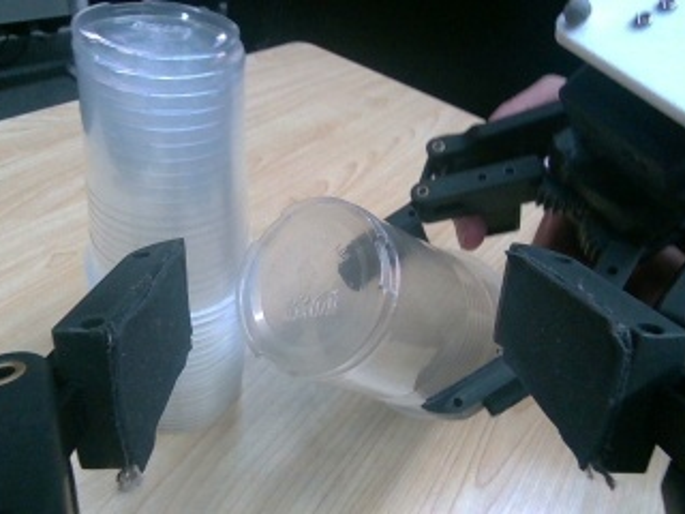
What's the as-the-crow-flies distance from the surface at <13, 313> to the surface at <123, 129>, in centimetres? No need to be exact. 19
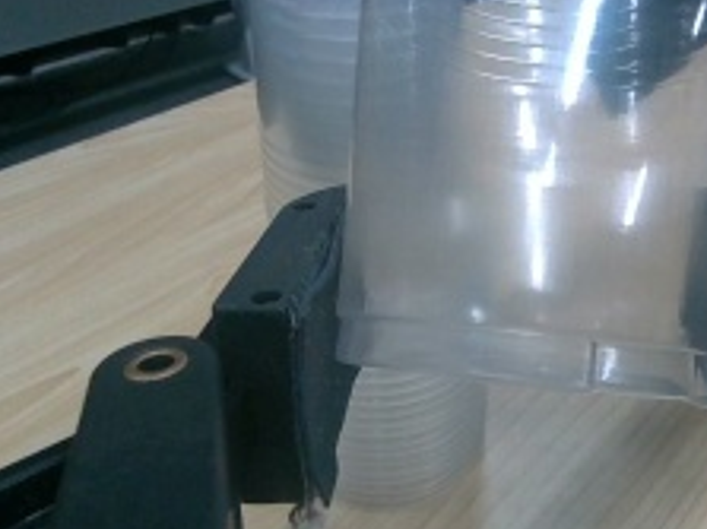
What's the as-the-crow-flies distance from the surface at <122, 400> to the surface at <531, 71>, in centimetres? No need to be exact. 5
